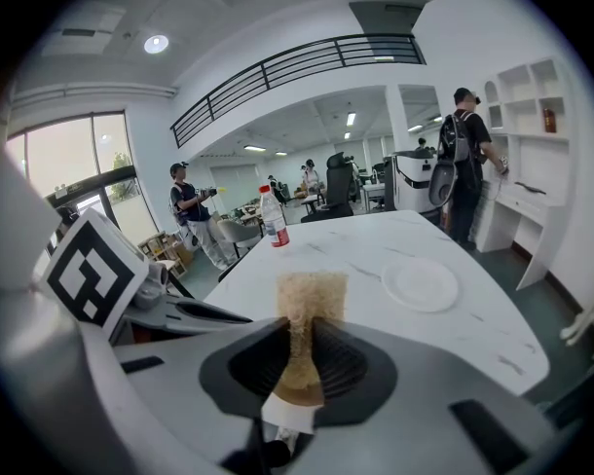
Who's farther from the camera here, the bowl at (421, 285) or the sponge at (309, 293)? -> The bowl
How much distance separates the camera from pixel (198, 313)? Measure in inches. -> About 4.7 in
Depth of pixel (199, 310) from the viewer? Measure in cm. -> About 12.1 cm
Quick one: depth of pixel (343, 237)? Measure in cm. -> About 48.8 cm
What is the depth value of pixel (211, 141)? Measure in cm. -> About 287.1 cm
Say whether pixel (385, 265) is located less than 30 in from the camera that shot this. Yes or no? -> Yes
